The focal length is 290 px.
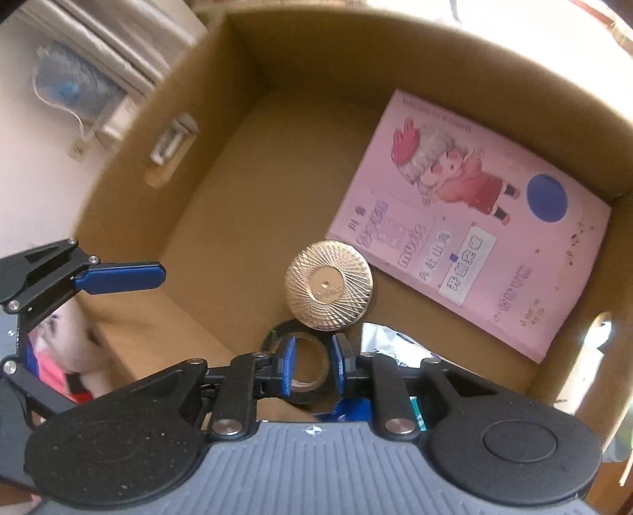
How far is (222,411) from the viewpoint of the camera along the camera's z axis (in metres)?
0.065

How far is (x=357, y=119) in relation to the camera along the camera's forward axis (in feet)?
0.816

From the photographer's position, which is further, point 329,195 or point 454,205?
point 329,195

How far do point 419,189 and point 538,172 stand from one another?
0.329ft

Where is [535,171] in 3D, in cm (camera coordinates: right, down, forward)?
(16.9, -7.4, 16.4)

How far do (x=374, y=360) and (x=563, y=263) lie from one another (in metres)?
0.177

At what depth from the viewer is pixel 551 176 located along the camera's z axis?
158mm

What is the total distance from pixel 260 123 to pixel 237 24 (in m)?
0.118

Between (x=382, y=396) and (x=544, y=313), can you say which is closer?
(x=382, y=396)

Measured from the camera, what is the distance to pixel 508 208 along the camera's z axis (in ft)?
0.573

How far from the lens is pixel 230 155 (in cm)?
29.0

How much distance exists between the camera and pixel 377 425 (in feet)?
0.199

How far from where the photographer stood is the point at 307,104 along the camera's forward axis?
0.879ft

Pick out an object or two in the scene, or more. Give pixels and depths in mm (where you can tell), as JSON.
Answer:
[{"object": "black tape roll", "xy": [277, 335]}, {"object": "pink booklet", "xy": [455, 238], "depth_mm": 194}, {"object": "open cardboard box", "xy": [277, 60]}]

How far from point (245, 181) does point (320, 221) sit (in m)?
0.092

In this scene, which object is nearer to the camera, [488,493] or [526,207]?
[488,493]

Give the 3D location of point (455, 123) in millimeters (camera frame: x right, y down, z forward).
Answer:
(113, -114, 189)

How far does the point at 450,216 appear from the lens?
195mm
